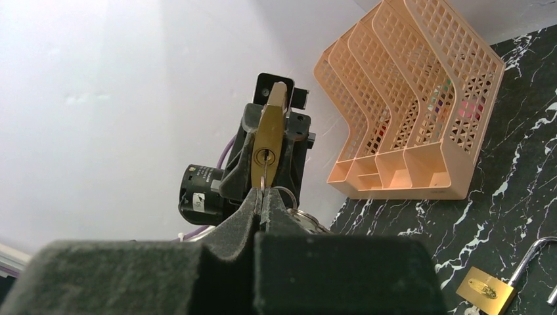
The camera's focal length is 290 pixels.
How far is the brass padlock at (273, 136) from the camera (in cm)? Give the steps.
Physical size ≈ 1.7 cm
Edges: (255, 133), (283, 138)
Size in the image = sqrt((283 - 255)^2 + (138 - 133)^2) = 28 px
Depth = focal length * physical size / size in the image = 290 * 1.7 / 28 = 17.6 cm
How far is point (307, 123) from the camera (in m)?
0.280
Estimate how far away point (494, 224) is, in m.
0.421
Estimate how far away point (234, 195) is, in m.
0.235
